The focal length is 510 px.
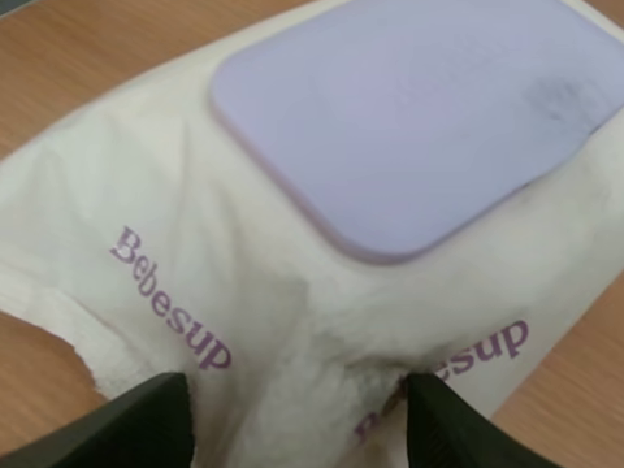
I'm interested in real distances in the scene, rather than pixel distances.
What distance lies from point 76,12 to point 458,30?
0.585 ft

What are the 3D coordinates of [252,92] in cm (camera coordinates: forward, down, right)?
(12.4, -3.3, -1.4)

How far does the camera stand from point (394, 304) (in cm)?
11.7

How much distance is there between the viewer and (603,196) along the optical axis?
12.2 cm

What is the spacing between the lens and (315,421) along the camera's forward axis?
0.122 meters

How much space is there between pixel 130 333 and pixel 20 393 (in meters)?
0.038

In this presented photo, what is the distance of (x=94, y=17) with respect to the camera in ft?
0.769

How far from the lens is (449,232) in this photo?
0.344 feet

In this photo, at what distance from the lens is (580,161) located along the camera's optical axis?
0.400 ft

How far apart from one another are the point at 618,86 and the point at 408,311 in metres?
0.085

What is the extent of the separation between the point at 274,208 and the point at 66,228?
58 mm

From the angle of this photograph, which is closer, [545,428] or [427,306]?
[427,306]

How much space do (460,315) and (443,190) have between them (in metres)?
0.032

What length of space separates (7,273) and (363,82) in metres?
0.106

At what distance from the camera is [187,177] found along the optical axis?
13.2cm

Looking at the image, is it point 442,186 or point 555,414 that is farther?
point 555,414

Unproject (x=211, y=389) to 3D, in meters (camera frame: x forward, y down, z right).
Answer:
(0.134, 0.041, -0.026)

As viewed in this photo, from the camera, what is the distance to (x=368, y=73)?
0.411 ft

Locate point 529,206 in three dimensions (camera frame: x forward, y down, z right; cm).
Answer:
(11.4, -0.7, 5.0)

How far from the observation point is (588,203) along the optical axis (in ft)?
0.394

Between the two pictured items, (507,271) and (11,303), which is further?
(11,303)
